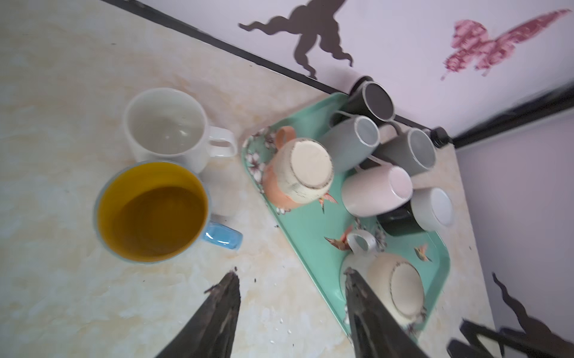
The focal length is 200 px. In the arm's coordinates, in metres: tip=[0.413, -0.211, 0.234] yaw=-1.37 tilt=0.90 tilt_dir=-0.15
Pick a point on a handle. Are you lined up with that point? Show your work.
Handle: at (220, 235)
Where the gripper would land if it went straight down: (225, 263)
Error right in the image ≈ -0.021 m
Error up in the image ≈ 0.029 m
Image right, in the arm's axes = (cos(yaw), sin(yaw)) = (cos(-1.37), sin(-1.37)) = (0.199, -0.980)
Image up, in the arm's axes = (-sin(yaw), cos(yaw)) = (0.980, 0.199)
Move = error right * image right + error up * image up = -0.021 * (0.199, -0.980) + 0.029 * (0.980, 0.199) = (0.024, 0.026) m
Target = tip + move = (0.413, -0.211) + (0.024, 0.026) = (0.437, -0.185) m
Length of the move = sqrt(0.024^2 + 0.026^2) = 0.035 m
Lined up (within 0.02 m)? 0.035 >= 0.02, so no
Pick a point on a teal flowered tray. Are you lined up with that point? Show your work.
Teal flowered tray: at (314, 225)
Where the gripper would land if it went straight down: (225, 263)
Error right in the image ≈ 0.145 m
Error up in the image ≈ 0.054 m
Image right, in the arm's axes = (cos(yaw), sin(yaw)) = (cos(-1.37), sin(-1.37)) = (0.199, -0.980)
Image up, in the arm's axes = (-sin(yaw), cos(yaw)) = (0.980, 0.199)
Move = error right * image right + error up * image up = 0.145 * (0.199, -0.980) + 0.054 * (0.980, 0.199) = (0.082, -0.131) m
Target = tip + move = (0.413, -0.211) + (0.082, -0.131) = (0.495, -0.342) m
Length of the move = sqrt(0.082^2 + (-0.131)^2) = 0.155 m
Lined up (within 0.02 m)? 0.155 >= 0.02, so no
